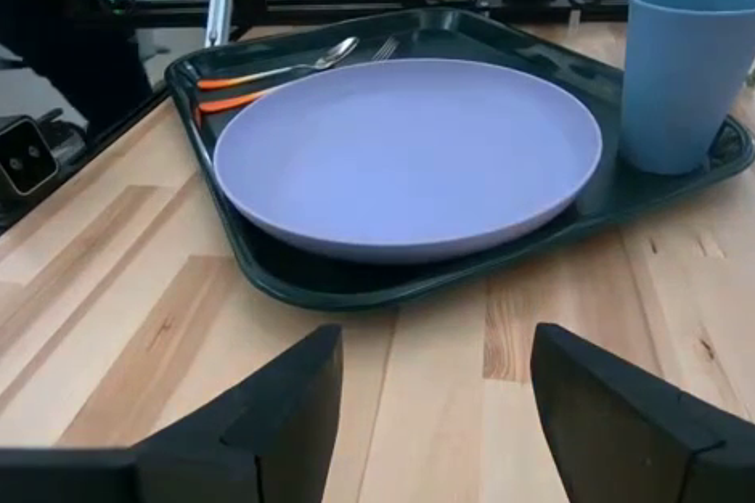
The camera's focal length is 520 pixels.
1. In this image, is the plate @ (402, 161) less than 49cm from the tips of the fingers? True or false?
True
